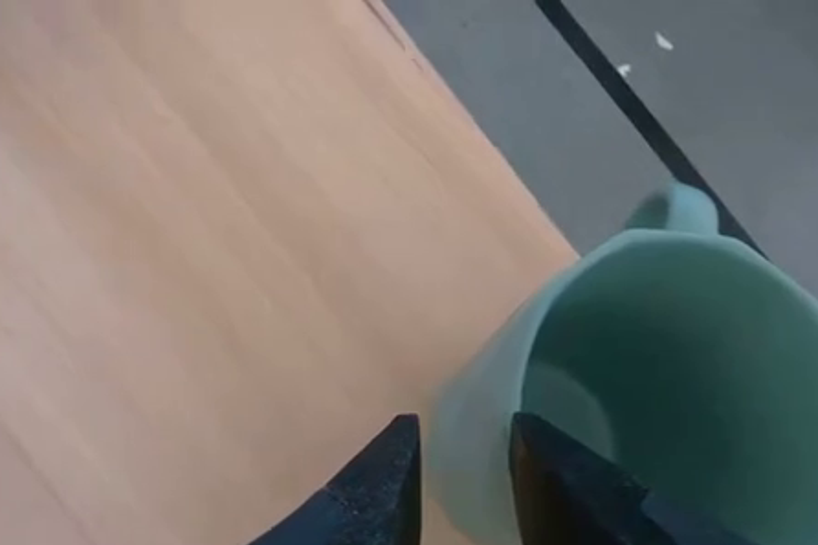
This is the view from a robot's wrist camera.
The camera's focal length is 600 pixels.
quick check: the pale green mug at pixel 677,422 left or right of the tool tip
right
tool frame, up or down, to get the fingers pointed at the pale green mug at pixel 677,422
down
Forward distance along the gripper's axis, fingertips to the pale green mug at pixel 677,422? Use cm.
7.4
